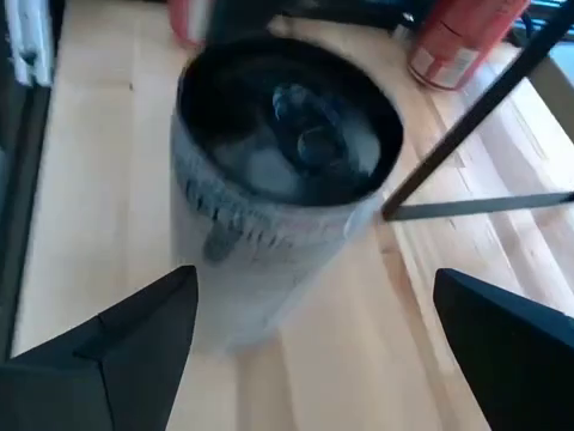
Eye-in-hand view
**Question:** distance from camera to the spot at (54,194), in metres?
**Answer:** 0.230 m

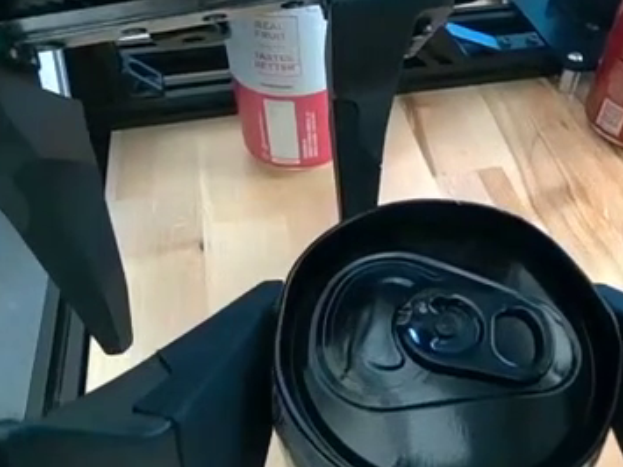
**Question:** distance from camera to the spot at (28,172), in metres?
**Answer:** 0.139 m

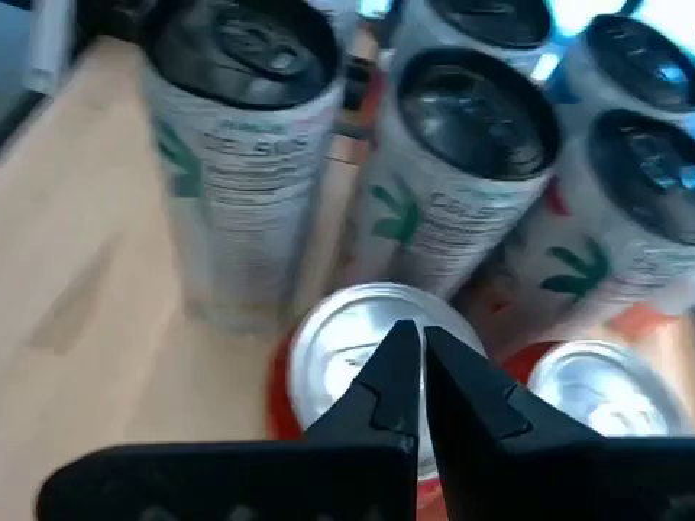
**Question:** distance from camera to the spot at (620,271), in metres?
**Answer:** 0.139 m

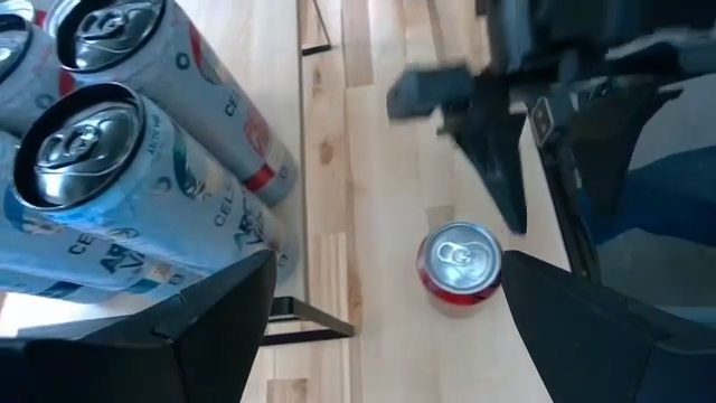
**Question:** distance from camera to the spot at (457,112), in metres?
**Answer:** 0.201 m

